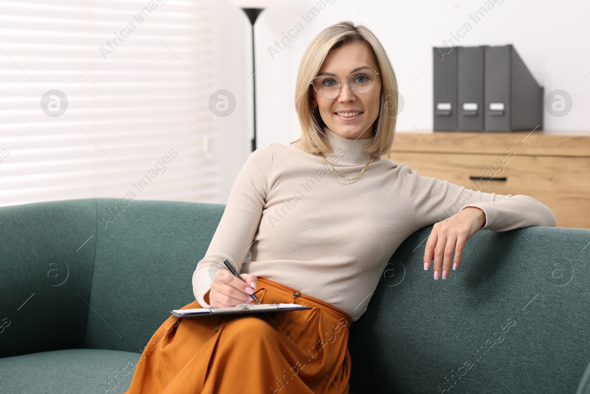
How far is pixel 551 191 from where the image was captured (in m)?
2.71

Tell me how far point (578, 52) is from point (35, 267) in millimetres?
2723

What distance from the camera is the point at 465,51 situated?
9.59 feet

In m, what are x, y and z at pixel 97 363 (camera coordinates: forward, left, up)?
(1.90, 0.60, -0.50)

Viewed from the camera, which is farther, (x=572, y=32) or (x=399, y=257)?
(x=572, y=32)

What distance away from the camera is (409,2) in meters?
3.65

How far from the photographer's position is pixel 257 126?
14.4ft

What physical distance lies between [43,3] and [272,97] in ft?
5.18

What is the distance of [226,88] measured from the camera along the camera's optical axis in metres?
4.19

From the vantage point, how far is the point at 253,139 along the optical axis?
3.97m

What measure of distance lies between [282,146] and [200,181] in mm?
2404

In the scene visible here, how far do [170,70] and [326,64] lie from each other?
7.69 feet

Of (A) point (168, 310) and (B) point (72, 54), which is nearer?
(A) point (168, 310)

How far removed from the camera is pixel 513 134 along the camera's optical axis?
282 centimetres

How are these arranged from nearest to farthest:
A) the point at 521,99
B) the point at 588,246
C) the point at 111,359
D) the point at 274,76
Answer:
the point at 588,246 → the point at 111,359 → the point at 521,99 → the point at 274,76

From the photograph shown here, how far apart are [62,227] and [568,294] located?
5.29ft

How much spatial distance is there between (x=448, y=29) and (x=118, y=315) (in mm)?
2452

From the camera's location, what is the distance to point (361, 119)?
173 centimetres

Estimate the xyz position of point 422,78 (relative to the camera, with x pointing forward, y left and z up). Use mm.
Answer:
(3668, -756, 700)

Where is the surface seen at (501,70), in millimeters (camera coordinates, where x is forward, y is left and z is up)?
(2864, -961, 585)

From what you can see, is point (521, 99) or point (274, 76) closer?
point (521, 99)

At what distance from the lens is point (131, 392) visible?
149cm

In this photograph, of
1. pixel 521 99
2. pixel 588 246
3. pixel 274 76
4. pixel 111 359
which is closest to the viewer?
pixel 588 246
